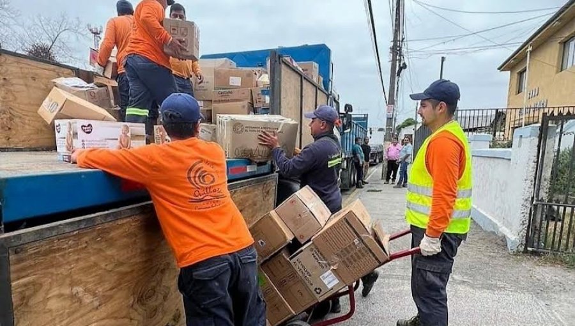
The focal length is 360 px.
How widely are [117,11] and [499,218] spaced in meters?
6.15

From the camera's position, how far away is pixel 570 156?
5.06m

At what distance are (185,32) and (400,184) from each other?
10538 millimetres

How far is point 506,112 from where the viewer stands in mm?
18531

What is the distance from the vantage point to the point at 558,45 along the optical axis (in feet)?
48.0

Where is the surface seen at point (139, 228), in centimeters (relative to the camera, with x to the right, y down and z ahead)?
(-69, 31, 169)

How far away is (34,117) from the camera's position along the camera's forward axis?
2846mm

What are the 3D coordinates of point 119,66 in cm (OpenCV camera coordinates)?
(-165, -95, 357)

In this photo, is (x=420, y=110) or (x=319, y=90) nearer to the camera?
(x=420, y=110)

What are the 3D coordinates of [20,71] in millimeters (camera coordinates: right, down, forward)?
(-2088, -716, 2830)

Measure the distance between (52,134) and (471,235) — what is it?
19.6 ft

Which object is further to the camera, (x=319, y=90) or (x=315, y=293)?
(x=319, y=90)

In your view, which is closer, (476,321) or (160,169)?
(160,169)

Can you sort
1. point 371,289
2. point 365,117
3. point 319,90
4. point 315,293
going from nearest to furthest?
point 315,293 → point 371,289 → point 319,90 → point 365,117

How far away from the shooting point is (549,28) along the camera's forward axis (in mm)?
14438

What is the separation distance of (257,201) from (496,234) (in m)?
4.57

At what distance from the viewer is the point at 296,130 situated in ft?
10.8

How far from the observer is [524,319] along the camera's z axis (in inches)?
128

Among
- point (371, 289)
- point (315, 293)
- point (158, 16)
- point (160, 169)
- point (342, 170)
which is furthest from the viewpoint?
point (342, 170)

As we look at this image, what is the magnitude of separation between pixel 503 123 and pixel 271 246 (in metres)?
19.1

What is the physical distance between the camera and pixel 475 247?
535 cm

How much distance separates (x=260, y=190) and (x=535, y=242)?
13.5 ft

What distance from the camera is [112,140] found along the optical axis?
76.7 inches
